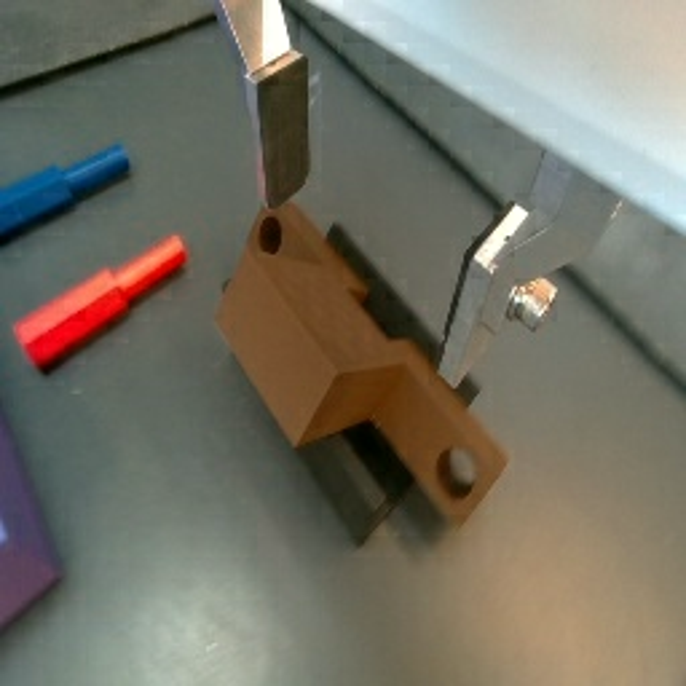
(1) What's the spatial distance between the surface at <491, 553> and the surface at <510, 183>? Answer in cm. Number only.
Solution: 22.6
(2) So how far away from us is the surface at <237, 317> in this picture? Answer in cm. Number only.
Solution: 18.0
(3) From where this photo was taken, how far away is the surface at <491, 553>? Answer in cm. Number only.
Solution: 22.8
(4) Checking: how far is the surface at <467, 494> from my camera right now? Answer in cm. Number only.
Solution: 20.3
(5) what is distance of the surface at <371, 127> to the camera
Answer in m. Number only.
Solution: 0.384
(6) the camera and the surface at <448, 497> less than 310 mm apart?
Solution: Yep.
